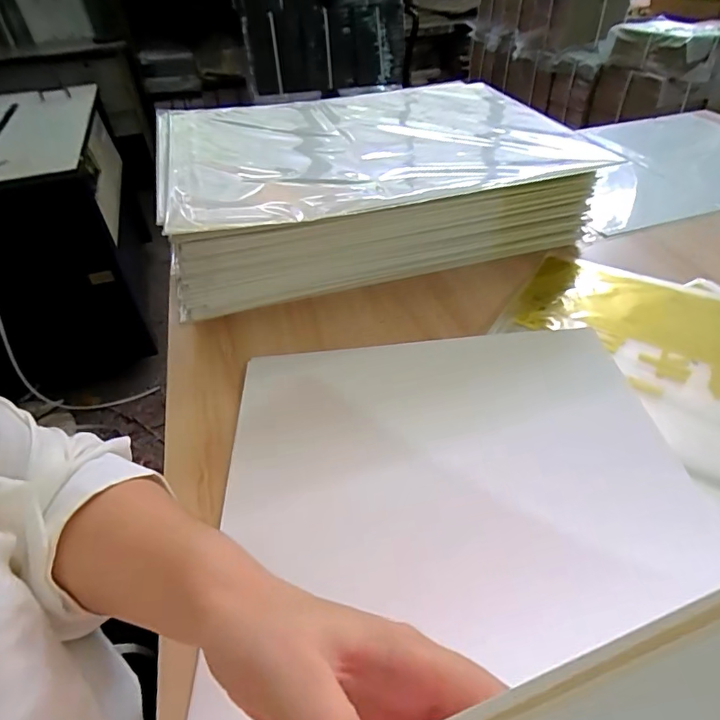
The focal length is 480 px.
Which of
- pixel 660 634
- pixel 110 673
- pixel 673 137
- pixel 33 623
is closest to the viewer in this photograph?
pixel 660 634

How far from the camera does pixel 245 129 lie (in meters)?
0.707

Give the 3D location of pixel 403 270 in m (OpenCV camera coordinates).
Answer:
(0.057, -0.119, 0.625)

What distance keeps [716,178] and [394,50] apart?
158.1cm

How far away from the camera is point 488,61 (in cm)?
233.1

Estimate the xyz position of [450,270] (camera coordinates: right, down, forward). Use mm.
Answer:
(124, -124, 646)

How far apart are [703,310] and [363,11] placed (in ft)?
6.962

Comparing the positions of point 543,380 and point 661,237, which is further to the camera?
point 661,237

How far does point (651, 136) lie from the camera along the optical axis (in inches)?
42.14

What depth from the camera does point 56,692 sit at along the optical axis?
0.823 ft

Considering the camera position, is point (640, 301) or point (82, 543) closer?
point (82, 543)

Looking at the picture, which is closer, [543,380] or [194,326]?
[543,380]

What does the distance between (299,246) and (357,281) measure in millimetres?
95

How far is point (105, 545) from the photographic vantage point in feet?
0.875

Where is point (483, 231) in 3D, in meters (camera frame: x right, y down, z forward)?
(0.165, -0.171, 0.621)

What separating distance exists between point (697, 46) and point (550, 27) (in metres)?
0.584

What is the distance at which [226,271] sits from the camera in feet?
1.818

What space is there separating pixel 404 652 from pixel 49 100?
2.127 m

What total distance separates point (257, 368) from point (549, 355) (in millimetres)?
312

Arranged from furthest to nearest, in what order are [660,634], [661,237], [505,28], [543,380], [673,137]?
[505,28], [673,137], [661,237], [543,380], [660,634]

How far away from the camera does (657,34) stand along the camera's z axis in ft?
5.150

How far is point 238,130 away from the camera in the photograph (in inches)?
27.54

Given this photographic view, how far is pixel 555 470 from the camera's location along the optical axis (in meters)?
0.445
